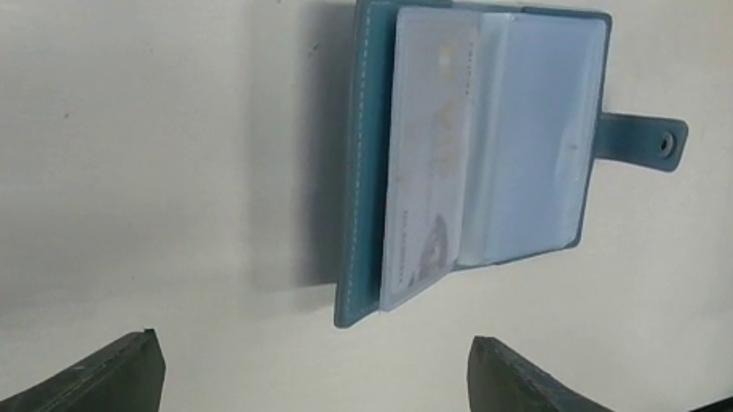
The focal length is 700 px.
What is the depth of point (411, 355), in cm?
28.8
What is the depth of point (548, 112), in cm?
27.9
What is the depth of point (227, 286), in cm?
22.6
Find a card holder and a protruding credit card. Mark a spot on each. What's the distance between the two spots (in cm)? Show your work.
Card holder: pixel (538, 130), depth ≈ 27.8 cm
Protruding credit card: pixel (435, 31), depth ≈ 21.1 cm
Gap across the image ≈ 5.4 cm
Depth gap = 27.8 - 21.1 = 6.7 cm
Distance = √(gap across the image² + depth gap²) = √(5.4² + 6.7²) = 8.6 cm
